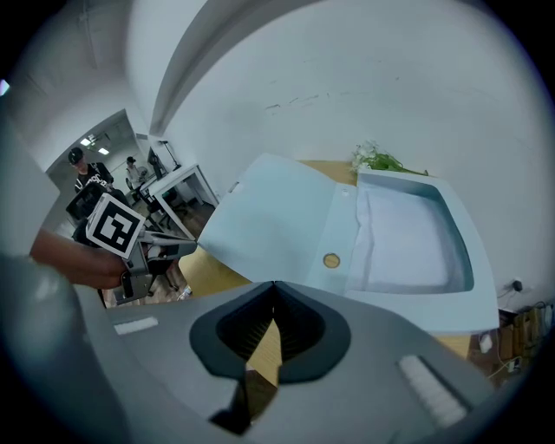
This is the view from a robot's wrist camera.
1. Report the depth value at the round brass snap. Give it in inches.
8.1 in
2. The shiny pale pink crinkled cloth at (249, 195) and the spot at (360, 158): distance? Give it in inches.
I can't answer that: there isn't a shiny pale pink crinkled cloth in the photo.
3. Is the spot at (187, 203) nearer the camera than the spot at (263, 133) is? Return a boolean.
false
